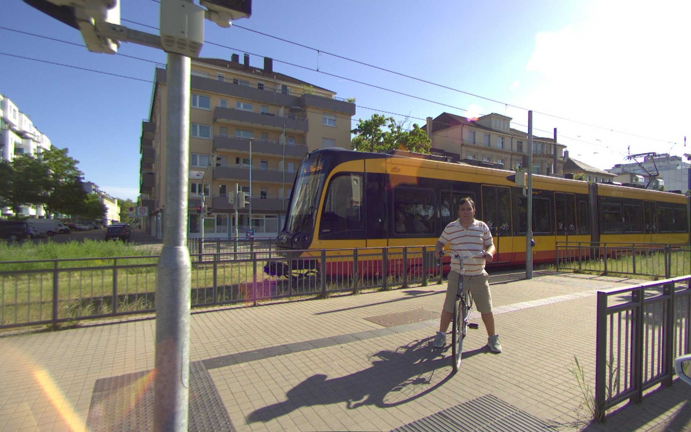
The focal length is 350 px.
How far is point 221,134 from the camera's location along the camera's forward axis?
111 ft

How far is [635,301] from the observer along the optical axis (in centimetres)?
641

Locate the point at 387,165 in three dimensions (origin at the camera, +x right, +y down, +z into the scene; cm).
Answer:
(102, -131, 910)

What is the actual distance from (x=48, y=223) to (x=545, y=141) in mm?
78624

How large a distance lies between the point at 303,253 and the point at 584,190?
12.9m

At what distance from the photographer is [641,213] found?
1773 centimetres

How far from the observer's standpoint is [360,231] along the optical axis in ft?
28.5

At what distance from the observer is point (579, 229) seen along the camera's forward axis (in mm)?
14260

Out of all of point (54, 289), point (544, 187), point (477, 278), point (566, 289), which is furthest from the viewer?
point (544, 187)

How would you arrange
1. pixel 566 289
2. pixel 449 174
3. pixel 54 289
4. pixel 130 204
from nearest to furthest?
pixel 566 289
pixel 54 289
pixel 449 174
pixel 130 204

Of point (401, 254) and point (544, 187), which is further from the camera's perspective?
point (544, 187)

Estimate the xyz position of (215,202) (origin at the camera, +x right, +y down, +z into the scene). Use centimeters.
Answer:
(-1262, -144, 3358)

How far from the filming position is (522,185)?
989cm

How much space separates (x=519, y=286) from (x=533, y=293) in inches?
29.6

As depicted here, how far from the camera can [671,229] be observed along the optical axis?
63.6ft

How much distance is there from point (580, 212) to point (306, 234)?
12.2 metres

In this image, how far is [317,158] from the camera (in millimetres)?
8180

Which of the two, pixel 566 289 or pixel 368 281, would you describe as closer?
pixel 566 289

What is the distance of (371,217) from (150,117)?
753cm

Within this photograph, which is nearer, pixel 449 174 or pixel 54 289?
pixel 54 289

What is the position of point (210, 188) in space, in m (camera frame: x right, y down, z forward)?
(-13.52, -2.88, 34.78)

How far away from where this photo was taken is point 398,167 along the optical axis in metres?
9.32

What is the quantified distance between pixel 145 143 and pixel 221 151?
18.1 meters
